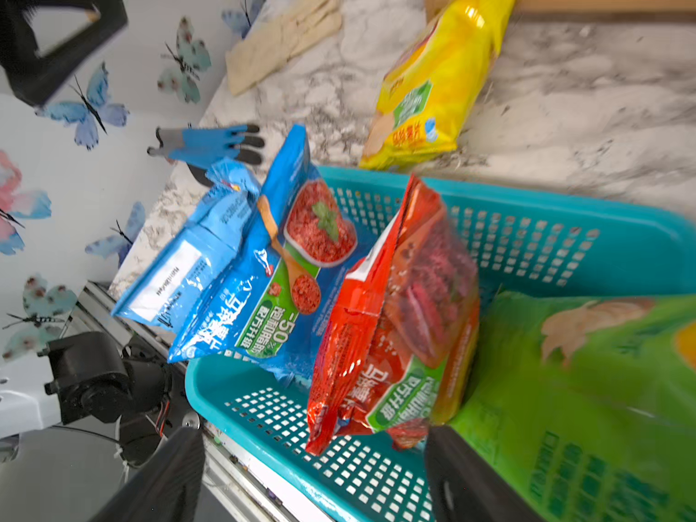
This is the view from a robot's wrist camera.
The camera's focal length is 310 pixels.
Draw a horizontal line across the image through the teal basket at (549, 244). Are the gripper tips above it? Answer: No
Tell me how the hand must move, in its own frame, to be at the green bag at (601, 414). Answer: 13.6 centimeters right, then 3.0 centimeters down, then 3.8 centimeters forward
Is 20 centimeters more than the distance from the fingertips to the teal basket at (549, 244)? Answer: No
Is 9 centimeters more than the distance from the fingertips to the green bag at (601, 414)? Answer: No
